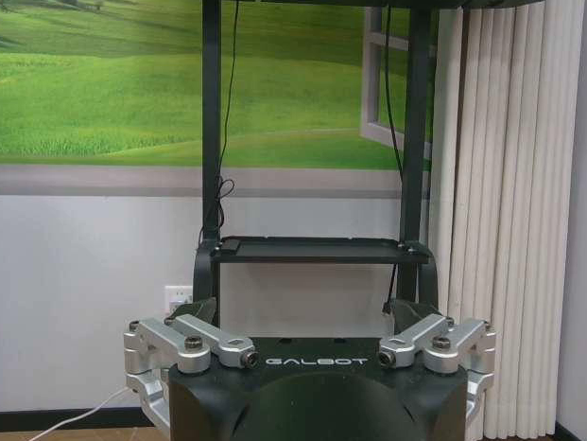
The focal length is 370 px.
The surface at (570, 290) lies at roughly 103.8 centimeters from the camera.
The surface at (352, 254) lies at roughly 82.2 centimeters from the camera.
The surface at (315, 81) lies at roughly 103.8 centimeters from the camera.
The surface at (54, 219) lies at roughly 100.6 centimeters from the camera.
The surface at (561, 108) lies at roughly 96.8 centimeters from the camera.
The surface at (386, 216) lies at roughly 110.8 centimeters from the camera.
